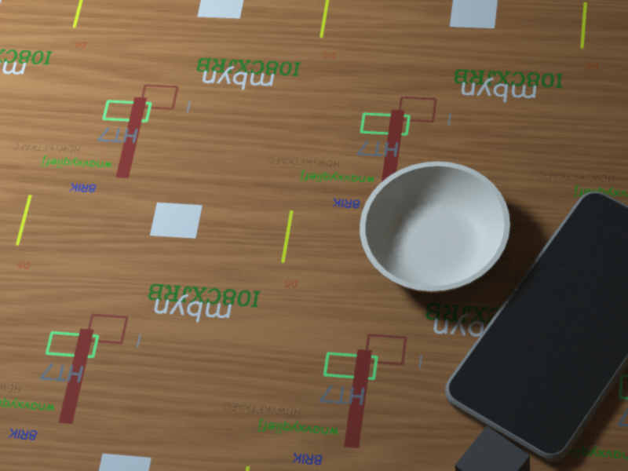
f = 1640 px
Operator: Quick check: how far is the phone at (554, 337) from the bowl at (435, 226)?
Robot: 9.6 centimetres
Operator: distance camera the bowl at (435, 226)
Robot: 91.7 centimetres
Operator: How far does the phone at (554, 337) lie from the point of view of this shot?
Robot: 86.9 centimetres
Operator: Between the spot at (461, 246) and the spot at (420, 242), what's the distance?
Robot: 2.3 centimetres
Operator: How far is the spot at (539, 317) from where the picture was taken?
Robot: 87.6 centimetres
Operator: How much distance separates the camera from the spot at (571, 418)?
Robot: 84.5 centimetres
